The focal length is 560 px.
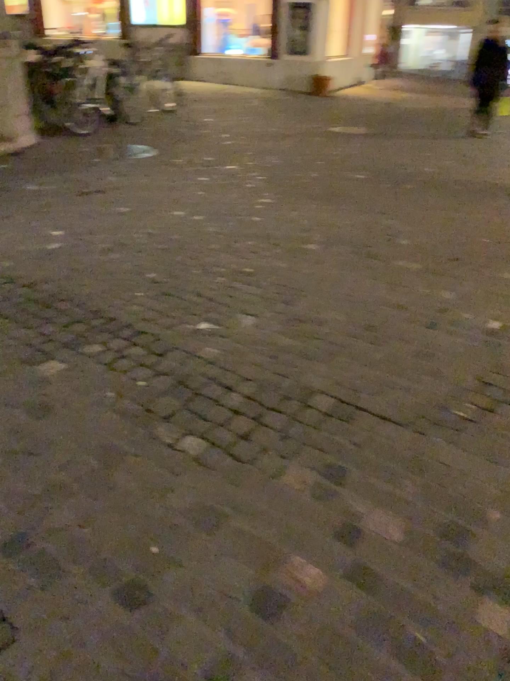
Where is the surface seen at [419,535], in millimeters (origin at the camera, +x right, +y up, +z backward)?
(469, -570, -1596)

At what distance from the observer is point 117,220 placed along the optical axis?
4.06m

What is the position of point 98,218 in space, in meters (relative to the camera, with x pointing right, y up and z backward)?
(-1.13, 0.84, -4.11)

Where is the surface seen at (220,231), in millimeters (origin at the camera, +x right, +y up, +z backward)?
(-230, 698, -3877)

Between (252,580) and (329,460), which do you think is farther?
(329,460)

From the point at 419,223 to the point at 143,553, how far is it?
3.46 meters

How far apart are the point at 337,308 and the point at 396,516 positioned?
139 cm

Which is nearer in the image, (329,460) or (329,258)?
(329,460)

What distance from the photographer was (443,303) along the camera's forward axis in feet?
9.87

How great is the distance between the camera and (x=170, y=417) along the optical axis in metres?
2.02

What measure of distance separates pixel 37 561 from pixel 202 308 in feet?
5.06

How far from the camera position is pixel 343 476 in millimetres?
1793

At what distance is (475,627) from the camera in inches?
53.1

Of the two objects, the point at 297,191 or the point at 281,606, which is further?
the point at 297,191

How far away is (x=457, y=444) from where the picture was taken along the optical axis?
1968 millimetres

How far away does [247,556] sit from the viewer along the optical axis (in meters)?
1.50

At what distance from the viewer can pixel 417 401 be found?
7.17 ft

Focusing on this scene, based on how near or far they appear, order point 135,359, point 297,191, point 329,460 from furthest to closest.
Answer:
point 297,191, point 135,359, point 329,460

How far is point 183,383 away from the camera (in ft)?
7.27

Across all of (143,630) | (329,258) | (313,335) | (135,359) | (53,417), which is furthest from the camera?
(329,258)

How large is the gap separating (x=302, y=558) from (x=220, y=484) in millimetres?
354

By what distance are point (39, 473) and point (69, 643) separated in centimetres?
59

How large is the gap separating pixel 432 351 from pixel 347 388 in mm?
544
